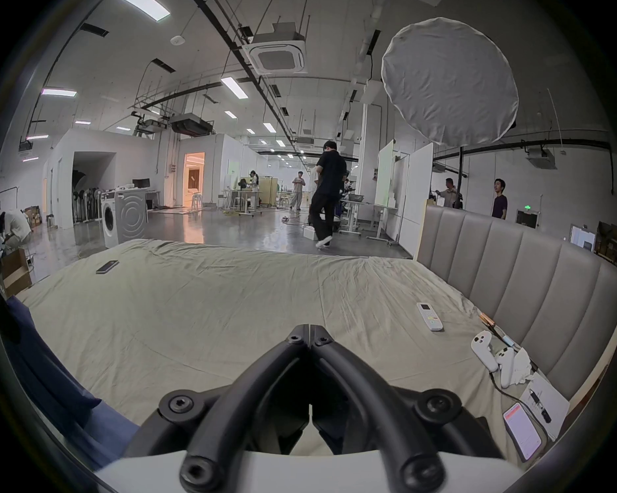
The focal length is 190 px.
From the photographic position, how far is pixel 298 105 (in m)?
6.01

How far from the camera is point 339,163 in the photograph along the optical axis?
2.67 meters

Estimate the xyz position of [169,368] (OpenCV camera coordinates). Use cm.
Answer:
(-27.5, 24.1, 25.0)

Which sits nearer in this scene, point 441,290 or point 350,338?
point 350,338

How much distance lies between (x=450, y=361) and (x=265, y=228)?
3.95 m

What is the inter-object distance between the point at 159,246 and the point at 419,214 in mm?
3024

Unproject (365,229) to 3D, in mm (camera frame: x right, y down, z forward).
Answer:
(1472, -449, 4694)

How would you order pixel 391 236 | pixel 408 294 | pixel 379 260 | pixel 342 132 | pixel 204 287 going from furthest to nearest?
pixel 342 132 → pixel 391 236 → pixel 379 260 → pixel 408 294 → pixel 204 287

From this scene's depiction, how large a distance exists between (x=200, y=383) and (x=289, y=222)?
4.65 meters

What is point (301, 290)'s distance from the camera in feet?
2.08

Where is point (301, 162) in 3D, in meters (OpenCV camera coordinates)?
(-0.262, -3.180, 6.621)

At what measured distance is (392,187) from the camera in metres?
3.53

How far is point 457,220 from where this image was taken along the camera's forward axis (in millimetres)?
667

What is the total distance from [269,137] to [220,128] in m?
2.09

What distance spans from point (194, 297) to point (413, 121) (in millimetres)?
1456

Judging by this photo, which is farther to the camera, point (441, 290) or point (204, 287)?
point (441, 290)

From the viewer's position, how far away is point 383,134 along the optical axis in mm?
5064

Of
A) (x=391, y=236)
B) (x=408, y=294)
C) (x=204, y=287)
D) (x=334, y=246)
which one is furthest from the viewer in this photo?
(x=391, y=236)

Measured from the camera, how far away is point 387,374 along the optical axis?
0.31 metres

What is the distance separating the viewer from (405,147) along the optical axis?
5.72 meters

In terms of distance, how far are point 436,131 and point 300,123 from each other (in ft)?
24.32

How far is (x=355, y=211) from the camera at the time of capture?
443.0 centimetres

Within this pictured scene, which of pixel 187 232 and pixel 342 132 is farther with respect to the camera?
pixel 342 132
